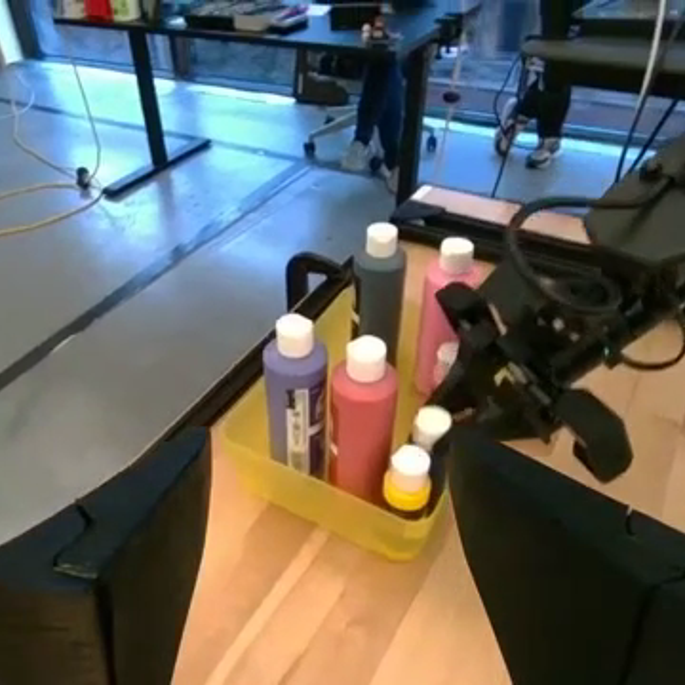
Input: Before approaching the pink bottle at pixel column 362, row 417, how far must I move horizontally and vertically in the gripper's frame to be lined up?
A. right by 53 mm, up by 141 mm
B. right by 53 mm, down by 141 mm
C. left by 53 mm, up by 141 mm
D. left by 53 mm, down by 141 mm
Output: B
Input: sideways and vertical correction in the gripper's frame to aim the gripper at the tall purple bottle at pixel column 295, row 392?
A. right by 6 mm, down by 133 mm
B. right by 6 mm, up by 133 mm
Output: A
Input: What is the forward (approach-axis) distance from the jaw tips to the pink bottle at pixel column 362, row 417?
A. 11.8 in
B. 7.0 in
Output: A
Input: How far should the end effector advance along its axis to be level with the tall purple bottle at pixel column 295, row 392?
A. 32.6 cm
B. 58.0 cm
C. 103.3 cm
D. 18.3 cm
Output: A
